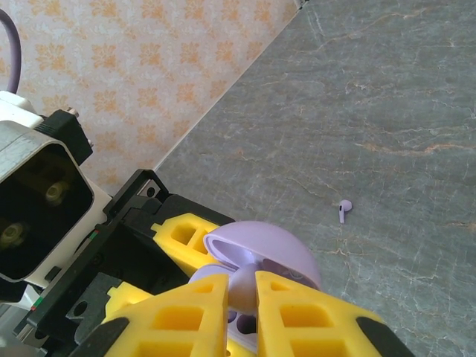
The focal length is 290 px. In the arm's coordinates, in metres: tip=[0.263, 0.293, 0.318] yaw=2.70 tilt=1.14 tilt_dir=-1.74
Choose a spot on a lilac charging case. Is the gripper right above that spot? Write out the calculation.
Lilac charging case: at (239, 245)
Spot straight below the gripper: (384, 351)
Offset right in the image ~ -0.002 m
Offset up in the image ~ 0.013 m
Image right, in the arm's axes = (cos(yaw), sin(yaw)) = (cos(2.70), sin(2.70)) = (-0.904, 0.427)
Image up, in the arm's axes = (-sin(yaw), cos(yaw)) = (-0.427, -0.904)
Move = offset right * image right + offset up * image up = -0.002 * (-0.904, 0.427) + 0.013 * (-0.427, -0.904) = (-0.004, -0.013) m
Goal = tip + move = (0.263, 0.293) + (-0.004, -0.013) = (0.259, 0.280) m
Length of the move = sqrt((-0.004)**2 + (-0.013)**2) = 0.014 m
Lined up (within 0.02 m)? 0.014 < 0.02, so yes
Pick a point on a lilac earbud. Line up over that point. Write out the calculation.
Lilac earbud: at (346, 204)
Spot straight below the gripper: (384, 351)
Offset right in the image ~ -0.002 m
Offset up in the image ~ 0.172 m
Image right, in the arm's axes = (cos(yaw), sin(yaw)) = (cos(2.70), sin(2.70)) = (-0.904, 0.427)
Image up, in the arm's axes = (-sin(yaw), cos(yaw)) = (-0.427, -0.904)
Move = offset right * image right + offset up * image up = -0.002 * (-0.904, 0.427) + 0.172 * (-0.427, -0.904) = (-0.072, -0.156) m
Goal = tip + move = (0.263, 0.293) + (-0.072, -0.156) = (0.191, 0.137) m
Length of the move = sqrt((-0.072)**2 + (-0.156)**2) = 0.172 m
Lined up to begin with (within 0.02 m)? 0.172 >= 0.02, so no
